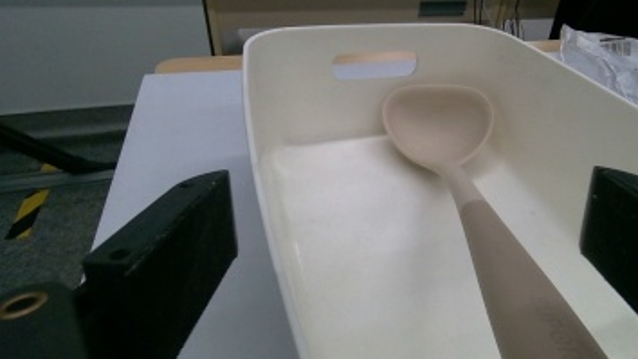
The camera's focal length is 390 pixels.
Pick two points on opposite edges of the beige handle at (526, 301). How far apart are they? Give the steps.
Actual size ≈ 1.9 cm
Opposite edges: (492, 327), (550, 283)
Apparent size = √((550 − 492)² + (327 − 283)²) = 73 px
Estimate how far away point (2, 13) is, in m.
1.13
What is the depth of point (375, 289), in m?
0.22
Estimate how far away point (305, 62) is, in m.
0.29
